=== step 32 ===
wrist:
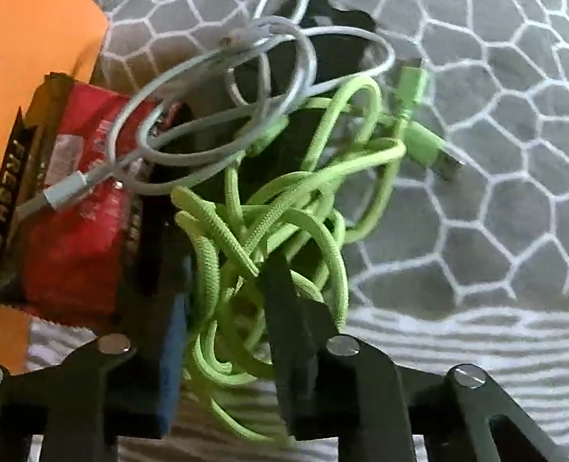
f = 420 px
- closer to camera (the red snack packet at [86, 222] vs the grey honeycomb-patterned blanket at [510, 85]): red snack packet
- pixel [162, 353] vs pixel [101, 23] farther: pixel [101, 23]
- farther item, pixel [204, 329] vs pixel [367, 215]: pixel [367, 215]
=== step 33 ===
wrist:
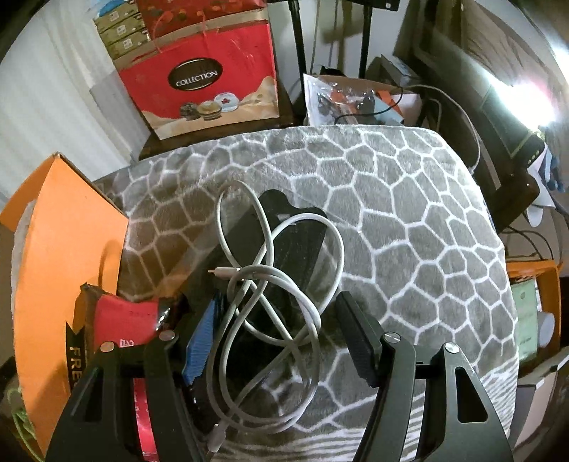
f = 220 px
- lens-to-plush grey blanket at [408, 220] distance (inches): 5.5
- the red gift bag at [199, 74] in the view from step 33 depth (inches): 13.3
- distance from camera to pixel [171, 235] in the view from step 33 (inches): 5.9
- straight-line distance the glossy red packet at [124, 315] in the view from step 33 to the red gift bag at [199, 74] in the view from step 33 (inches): 18.0
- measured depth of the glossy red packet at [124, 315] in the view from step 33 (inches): 3.4
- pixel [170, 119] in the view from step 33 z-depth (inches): 17.1
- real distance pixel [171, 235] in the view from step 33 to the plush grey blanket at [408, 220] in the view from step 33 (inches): 7.0
